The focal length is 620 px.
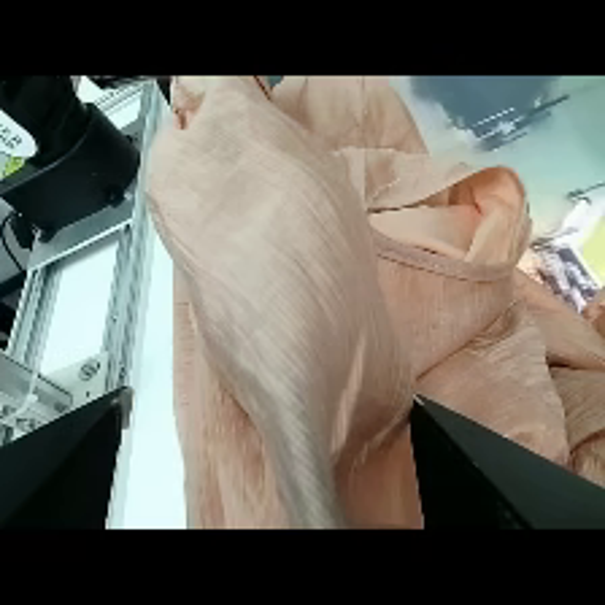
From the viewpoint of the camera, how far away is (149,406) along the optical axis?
50.8 cm

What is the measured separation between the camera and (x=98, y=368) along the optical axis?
0.556 meters

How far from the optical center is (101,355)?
56.1 centimetres

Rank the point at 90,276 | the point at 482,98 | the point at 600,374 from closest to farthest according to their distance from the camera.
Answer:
the point at 600,374, the point at 482,98, the point at 90,276

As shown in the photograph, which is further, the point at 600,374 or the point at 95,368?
the point at 95,368

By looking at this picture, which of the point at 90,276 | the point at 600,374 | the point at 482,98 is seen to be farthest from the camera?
the point at 90,276

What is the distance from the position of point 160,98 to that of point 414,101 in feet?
1.321

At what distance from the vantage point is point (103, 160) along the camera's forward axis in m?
0.696

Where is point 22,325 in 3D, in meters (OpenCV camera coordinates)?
(-0.265, -0.011, 0.686)

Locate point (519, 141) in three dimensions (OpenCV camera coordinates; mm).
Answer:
(181, -136, 436)

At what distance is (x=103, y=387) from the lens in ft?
1.764

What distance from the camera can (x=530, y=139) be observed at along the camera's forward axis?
1.416ft

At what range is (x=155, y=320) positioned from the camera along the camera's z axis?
56.6 cm

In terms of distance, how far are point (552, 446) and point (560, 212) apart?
21.3 centimetres

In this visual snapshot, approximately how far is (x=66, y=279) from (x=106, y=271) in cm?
6.8

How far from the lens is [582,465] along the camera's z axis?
0.820 feet

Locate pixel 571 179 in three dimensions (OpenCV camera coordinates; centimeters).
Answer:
(19.7, -9.9, 39.6)

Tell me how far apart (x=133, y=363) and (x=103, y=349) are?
0.044 metres

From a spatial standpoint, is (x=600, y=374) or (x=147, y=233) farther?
(x=147, y=233)

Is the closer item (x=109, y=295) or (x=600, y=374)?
(x=600, y=374)

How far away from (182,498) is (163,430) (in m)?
0.067

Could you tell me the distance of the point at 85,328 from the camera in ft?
2.037

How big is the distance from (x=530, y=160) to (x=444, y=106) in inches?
4.17
